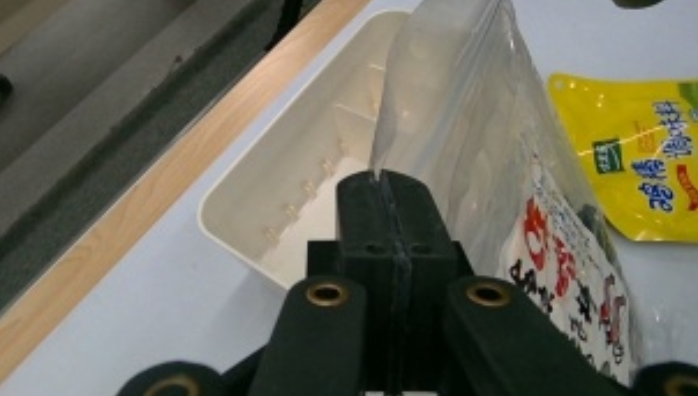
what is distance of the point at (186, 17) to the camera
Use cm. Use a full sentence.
The range from the camera to the point at (186, 17) is 163.4 cm.

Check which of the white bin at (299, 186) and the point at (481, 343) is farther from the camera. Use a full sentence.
Of the white bin at (299, 186) and the point at (481, 343), the more distant from the viewpoint is the white bin at (299, 186).

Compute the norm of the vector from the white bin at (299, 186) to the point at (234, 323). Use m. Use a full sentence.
A straight line from the white bin at (299, 186) to the point at (234, 323) would be 0.116 m long.

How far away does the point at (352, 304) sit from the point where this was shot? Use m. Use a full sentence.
Measured from the camera, the point at (352, 304) is 0.071 m away.

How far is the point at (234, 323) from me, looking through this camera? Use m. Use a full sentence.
The distance from the camera to the point at (234, 323) is 0.372 m.

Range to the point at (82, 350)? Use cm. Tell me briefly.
The point at (82, 350) sits 38.1 cm from the camera.

